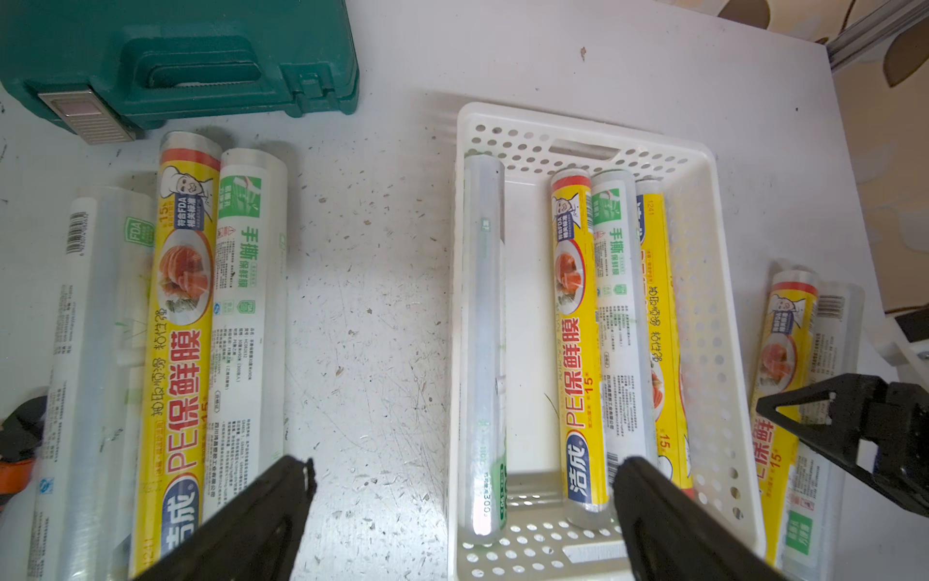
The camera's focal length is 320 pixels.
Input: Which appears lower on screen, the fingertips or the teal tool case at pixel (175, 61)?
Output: the fingertips
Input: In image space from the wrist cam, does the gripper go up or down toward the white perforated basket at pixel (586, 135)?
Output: up
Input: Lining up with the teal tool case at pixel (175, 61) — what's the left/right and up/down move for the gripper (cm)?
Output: left: 23.8 cm, up: 12.5 cm
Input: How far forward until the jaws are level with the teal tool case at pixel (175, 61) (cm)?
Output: 25.7 cm
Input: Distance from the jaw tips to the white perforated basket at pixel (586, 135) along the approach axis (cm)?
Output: 25.3 cm
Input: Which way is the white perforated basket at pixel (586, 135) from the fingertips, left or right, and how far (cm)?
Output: right: 11.0 cm
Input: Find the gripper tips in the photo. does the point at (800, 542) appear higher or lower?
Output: lower
